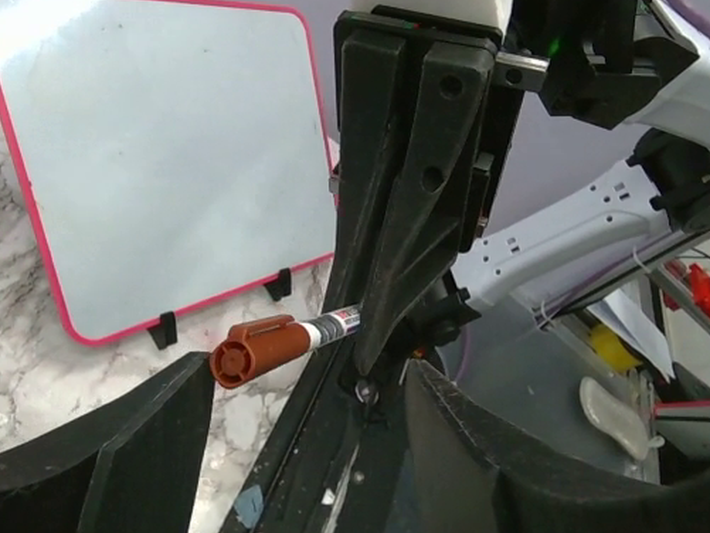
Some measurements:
Q1. Judging by the image, how wide do you think the small red-brown marker cap at 258,346 is, in inches? Return JSON.
A1. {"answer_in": 0.5}

Q2. If I'm looking through this camera, how far away is the small red-brown marker cap at 258,346, in inches? Return JSON.
A2. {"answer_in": 5.3}

